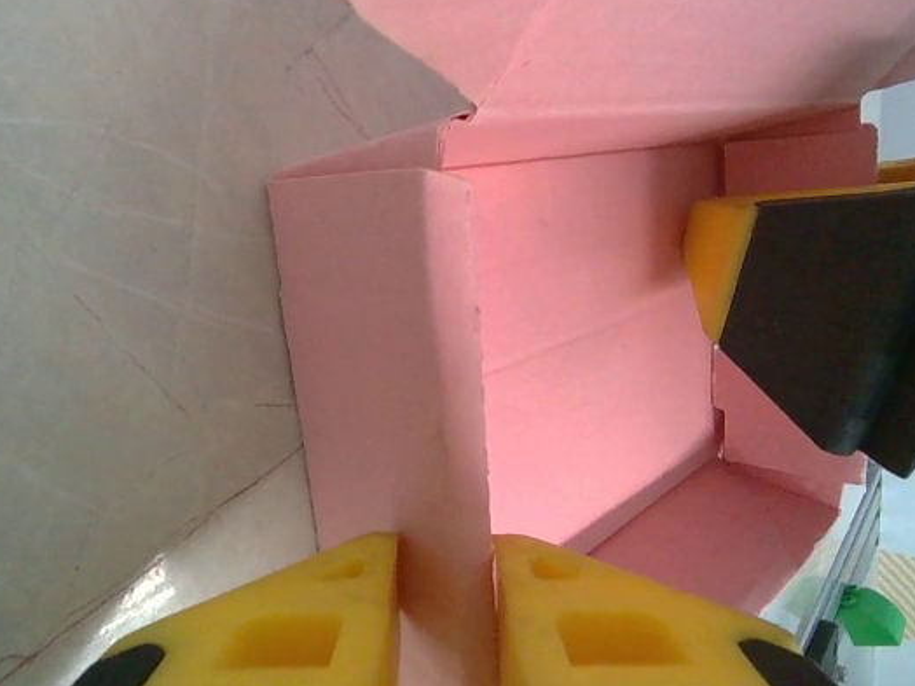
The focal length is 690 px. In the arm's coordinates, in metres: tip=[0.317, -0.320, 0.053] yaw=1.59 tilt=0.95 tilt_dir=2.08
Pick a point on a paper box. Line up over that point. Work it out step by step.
Paper box: at (507, 370)
Where the gripper would land: (296, 521)
Error right in the picture: about 0.047 m
Error up in the picture: about 0.021 m
Picture right, in the arm's axes = (cos(yaw), sin(yaw)) = (cos(1.59), sin(1.59)) = (-0.019, 1.000)
Picture up, in the arm's axes = (-sin(yaw), cos(yaw)) = (-1.000, -0.019)
Move = error right * picture right + error up * picture up = 0.047 * (-0.019, 1.000) + 0.021 * (-1.000, -0.019) = (-0.022, 0.047) m
Goal = tip + move = (0.317, -0.320) + (-0.022, 0.047) = (0.295, -0.273) m
Length of the move = sqrt((-0.022)^2 + 0.047^2) = 0.052 m
Already lined up (within 0.02 m)? 0.052 >= 0.02, so no
